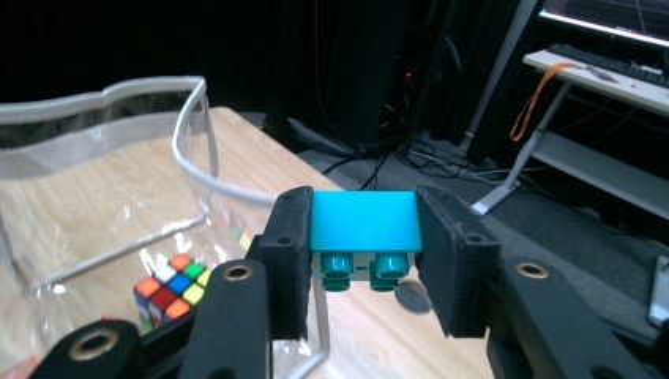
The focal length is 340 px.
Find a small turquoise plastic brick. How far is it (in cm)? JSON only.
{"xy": [365, 242], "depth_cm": 9.1}
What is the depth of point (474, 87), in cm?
209.4
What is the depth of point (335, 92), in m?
1.75
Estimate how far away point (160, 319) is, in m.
0.30
